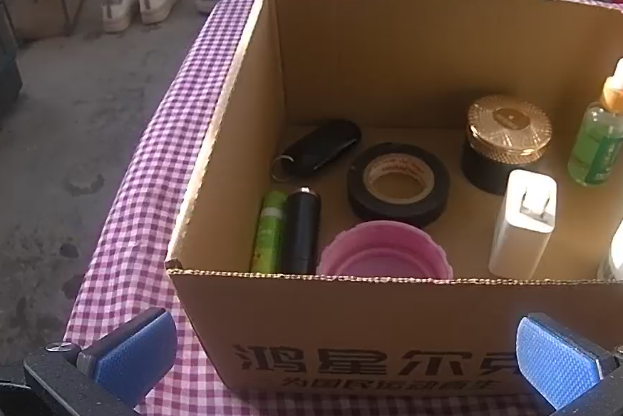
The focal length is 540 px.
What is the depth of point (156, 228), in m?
0.31
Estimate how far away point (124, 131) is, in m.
1.06
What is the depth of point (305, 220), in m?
0.29
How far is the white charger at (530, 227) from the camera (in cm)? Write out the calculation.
Actual size: about 2.8 cm
Endpoints: (497, 219), (550, 233)
Size in the image = sqrt((550 - 497)^2 + (233 - 219)^2) = 55 px
Distance from the camera = focal length * actual size / size in the image = 540 * 2.8 / 55 = 27.5 cm
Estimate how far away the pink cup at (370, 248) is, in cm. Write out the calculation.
Actual size: about 6.1 cm
Endpoints: (324, 247), (444, 250)
Size in the image = sqrt((444 - 324)^2 + (250 - 247)^2) = 120 px
Distance from the camera = focal length * actual size / size in the image = 540 * 6.1 / 120 = 27.4 cm
